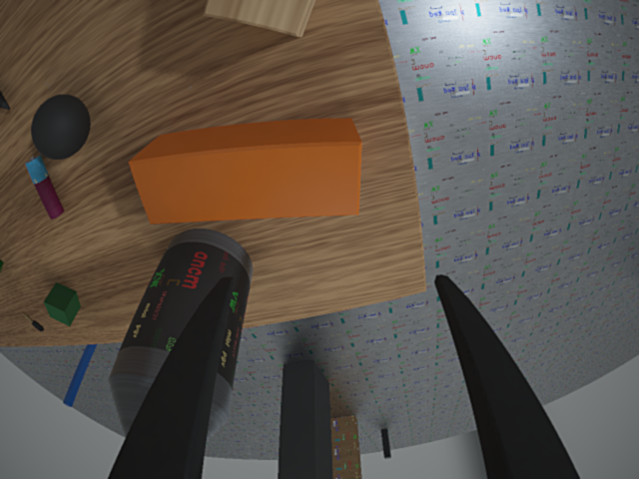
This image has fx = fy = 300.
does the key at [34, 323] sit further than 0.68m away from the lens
No.
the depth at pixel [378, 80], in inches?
Approximately 6in.
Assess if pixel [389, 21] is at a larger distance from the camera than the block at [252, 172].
Yes.
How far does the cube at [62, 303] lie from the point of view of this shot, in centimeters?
The camera is 22cm from the cube at [62, 303].
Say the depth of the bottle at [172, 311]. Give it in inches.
Looks like 6in.
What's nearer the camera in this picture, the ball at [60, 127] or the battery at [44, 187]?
The ball is closest.
